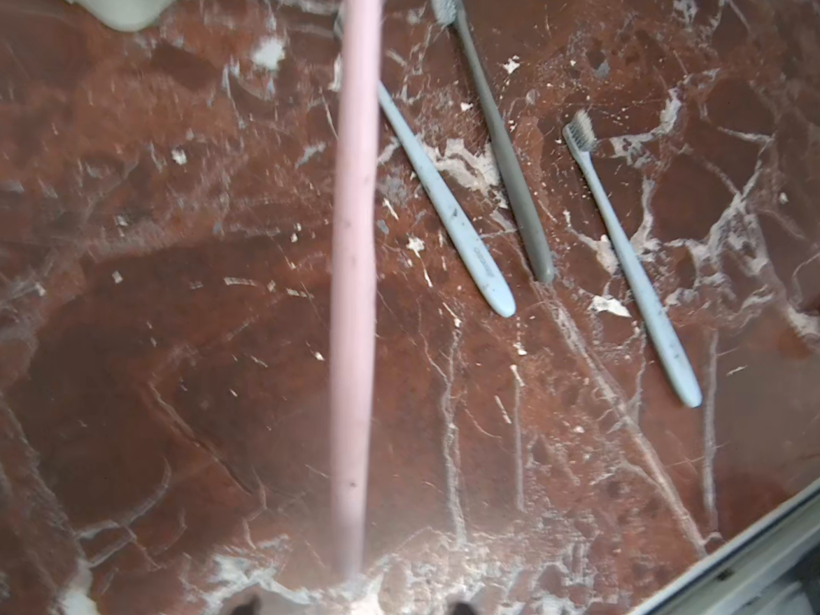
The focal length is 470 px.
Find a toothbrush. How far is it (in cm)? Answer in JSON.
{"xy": [581, 139], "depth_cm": 29.6}
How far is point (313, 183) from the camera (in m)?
0.25
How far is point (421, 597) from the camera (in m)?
0.23
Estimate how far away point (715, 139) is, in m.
0.35
